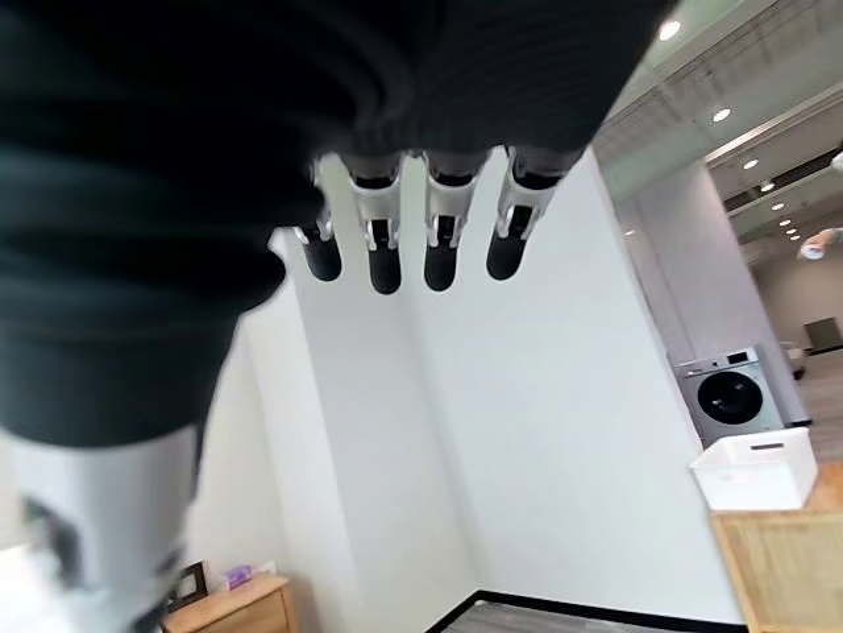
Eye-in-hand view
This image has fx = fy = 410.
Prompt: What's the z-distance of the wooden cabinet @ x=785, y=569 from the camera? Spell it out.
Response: Ninety-six centimetres.

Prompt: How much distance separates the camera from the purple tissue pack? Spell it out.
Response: One hundred sixty-four centimetres.

